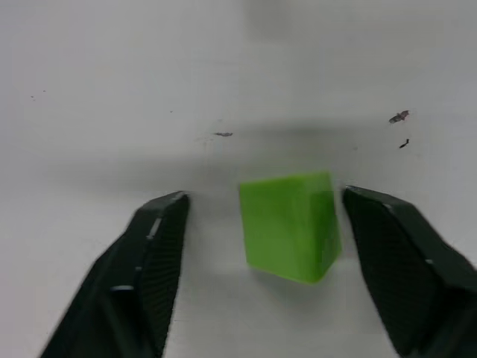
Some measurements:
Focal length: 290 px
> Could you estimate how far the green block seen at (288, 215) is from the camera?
87 mm
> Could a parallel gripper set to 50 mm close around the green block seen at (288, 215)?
yes
